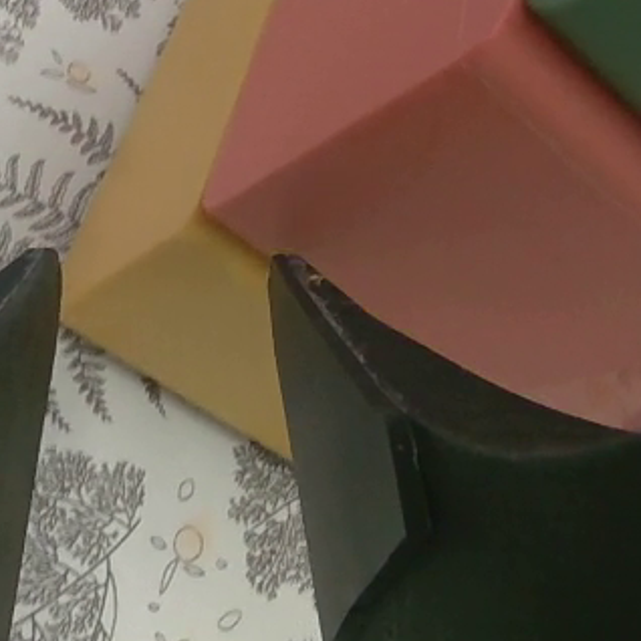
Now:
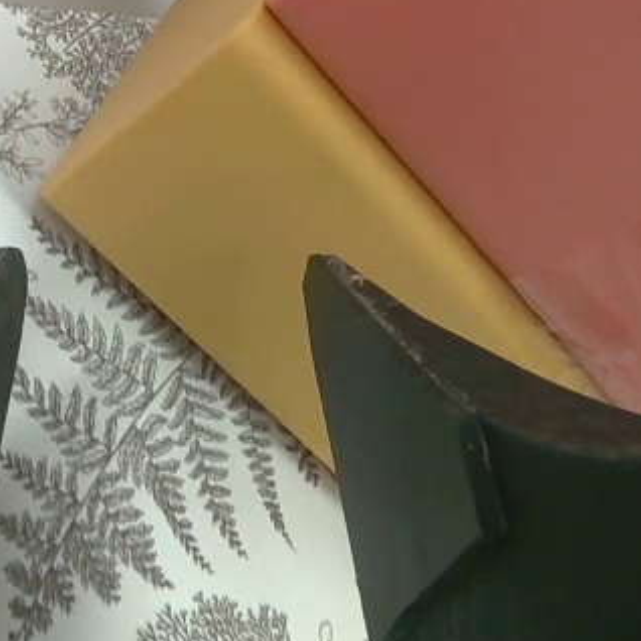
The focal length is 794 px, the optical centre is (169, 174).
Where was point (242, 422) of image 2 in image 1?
hidden
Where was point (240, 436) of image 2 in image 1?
hidden
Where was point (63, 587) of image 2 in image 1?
out of view
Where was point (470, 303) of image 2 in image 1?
hidden
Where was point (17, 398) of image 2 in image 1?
out of view
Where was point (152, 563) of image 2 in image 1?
hidden
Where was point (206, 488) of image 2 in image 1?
[78, 364]
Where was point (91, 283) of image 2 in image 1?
out of view
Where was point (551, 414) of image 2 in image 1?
on the gripper
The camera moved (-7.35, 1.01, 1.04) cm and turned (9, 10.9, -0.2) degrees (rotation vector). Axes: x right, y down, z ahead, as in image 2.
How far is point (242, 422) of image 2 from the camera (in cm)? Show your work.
In image 1: hidden, so can't triangulate
Depth by eye ≈ 20.7 cm
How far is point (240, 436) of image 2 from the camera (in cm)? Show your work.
In image 1: hidden, so can't triangulate
Depth by eye ≈ 20.4 cm
